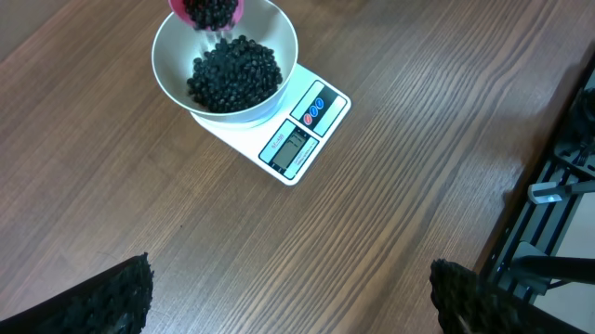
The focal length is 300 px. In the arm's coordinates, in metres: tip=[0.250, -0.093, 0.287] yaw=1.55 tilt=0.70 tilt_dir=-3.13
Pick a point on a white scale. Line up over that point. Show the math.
White scale: pixel (282, 143)
Spot straight below the gripper: (301, 252)
Error right in the picture ≈ -0.027 m
Error up in the picture ≈ 0.139 m
Picture right, in the arm's axes = (cos(yaw), sin(yaw)) = (cos(1.55), sin(1.55)) = (0.021, 1.000)
Picture up, in the arm's axes = (-sin(yaw), cos(yaw)) = (-1.000, 0.021)
Move = error right × picture right + error up × picture up = -0.027 × (0.021, 1.000) + 0.139 × (-1.000, 0.021) = (-0.140, -0.024) m
New position = tip + move = (0.250, -0.093) + (-0.140, -0.024) = (0.110, -0.117) m
Length of the move = √((-0.140)² + (-0.024)²) = 0.142 m
Lined up to begin with (within 0.02 m)? 0.142 ≥ 0.02, so no
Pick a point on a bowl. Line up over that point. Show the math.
Bowl: pixel (182, 43)
Spot straight below the gripper: (301, 252)
Error right in the picture ≈ -0.153 m
Error up in the picture ≈ 0.254 m
Picture right, in the arm's axes = (cos(yaw), sin(yaw)) = (cos(1.55), sin(1.55)) = (0.021, 1.000)
Picture up, in the arm's axes = (-sin(yaw), cos(yaw)) = (-1.000, 0.021)
Move = error right × picture right + error up × picture up = -0.153 × (0.021, 1.000) + 0.254 × (-1.000, 0.021) = (-0.257, -0.148) m
New position = tip + move = (0.250, -0.093) + (-0.257, -0.148) = (-0.007, -0.241) m
Length of the move = √((-0.257)² + (-0.148)²) = 0.297 m
Lined up to begin with (within 0.02 m)? 0.297 ≥ 0.02, so no
